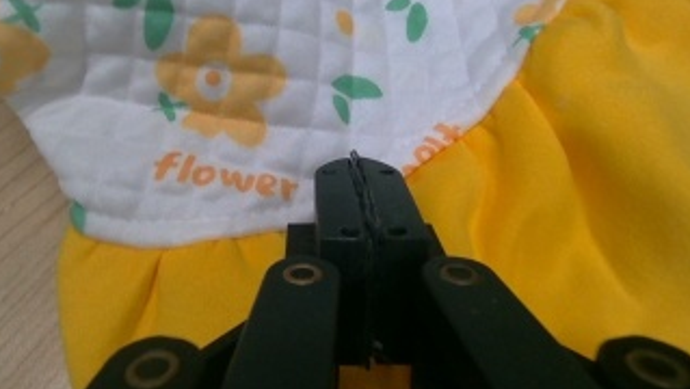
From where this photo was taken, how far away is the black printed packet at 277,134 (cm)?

not in frame

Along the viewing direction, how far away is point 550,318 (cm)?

10.6 cm

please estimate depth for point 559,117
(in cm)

11.7 cm

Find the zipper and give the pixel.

not visible

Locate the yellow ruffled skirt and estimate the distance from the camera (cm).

604,163, 11.3 cm

